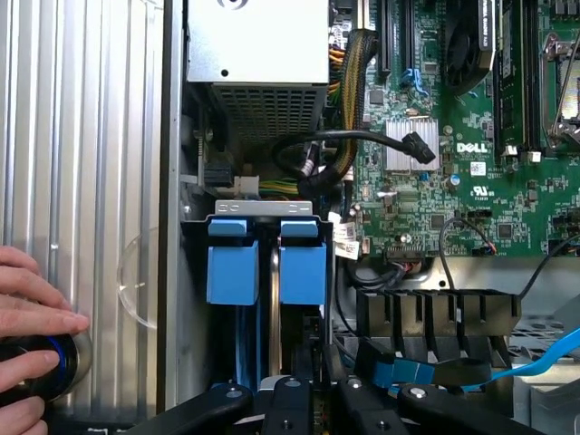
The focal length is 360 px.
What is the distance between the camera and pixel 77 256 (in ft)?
1.061

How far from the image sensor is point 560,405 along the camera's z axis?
0.195 metres

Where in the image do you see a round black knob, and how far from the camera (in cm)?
(68, 365), 29.3 cm

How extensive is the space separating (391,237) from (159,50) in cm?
27.4

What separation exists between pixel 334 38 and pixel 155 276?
0.863 feet

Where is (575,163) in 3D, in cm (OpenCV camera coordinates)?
(25.0, -5.1, 30.8)

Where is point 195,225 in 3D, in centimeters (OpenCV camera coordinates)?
(-4.3, 0.2, 16.2)

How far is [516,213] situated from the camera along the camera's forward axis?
1.003ft

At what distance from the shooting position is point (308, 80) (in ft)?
0.516

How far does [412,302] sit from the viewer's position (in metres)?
0.226

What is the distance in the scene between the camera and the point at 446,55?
291 millimetres

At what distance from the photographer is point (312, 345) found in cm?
16.6

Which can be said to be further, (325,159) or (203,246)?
(325,159)

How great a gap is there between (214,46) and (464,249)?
0.256 meters

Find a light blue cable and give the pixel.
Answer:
(544, 357)

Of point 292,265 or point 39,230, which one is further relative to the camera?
point 39,230

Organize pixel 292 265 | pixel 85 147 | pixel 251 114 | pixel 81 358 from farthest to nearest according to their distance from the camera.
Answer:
pixel 85 147
pixel 81 358
pixel 251 114
pixel 292 265

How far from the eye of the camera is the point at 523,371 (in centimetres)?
17.9

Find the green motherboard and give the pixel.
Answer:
[471,180]

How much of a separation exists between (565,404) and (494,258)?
5.85 inches

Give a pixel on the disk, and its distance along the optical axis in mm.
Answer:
[275, 308], 168 mm
